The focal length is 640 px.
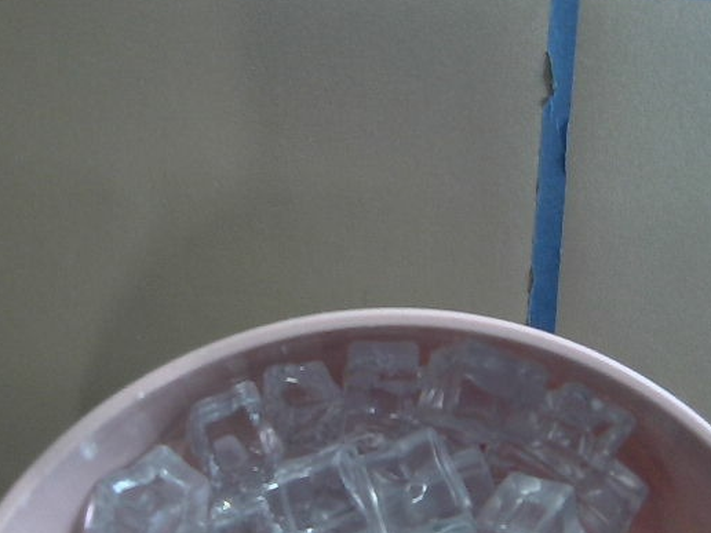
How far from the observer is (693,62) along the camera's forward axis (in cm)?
23.1

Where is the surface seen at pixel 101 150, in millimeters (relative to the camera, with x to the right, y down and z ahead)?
(-91, -42, 227)

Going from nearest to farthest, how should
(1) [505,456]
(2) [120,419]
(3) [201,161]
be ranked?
(2) [120,419] → (1) [505,456] → (3) [201,161]

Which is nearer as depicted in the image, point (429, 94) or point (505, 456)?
point (505, 456)

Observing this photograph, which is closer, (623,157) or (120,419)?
(120,419)

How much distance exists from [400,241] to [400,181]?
0.02 m

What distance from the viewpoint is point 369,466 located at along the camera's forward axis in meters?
0.17

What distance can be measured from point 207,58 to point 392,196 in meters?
0.08

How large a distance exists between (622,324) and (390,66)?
12.5 centimetres

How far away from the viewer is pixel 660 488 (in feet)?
0.57

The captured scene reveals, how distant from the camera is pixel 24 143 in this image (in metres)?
0.23

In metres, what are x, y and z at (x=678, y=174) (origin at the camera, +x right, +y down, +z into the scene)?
(0.117, -0.034, 0.232)

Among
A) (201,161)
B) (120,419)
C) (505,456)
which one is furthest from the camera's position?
(201,161)

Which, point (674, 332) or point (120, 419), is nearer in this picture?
point (120, 419)

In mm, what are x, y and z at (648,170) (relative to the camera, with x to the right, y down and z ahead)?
(106, -35, 232)

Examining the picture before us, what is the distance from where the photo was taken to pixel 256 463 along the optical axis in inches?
7.07

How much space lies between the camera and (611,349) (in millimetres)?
233

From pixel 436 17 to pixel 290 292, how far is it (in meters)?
0.11

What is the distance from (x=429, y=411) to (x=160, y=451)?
7.7 cm

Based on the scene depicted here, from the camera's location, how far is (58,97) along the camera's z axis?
22.6 cm

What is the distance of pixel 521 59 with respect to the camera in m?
0.23

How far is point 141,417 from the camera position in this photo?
0.538 ft

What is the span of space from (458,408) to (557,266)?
0.278ft
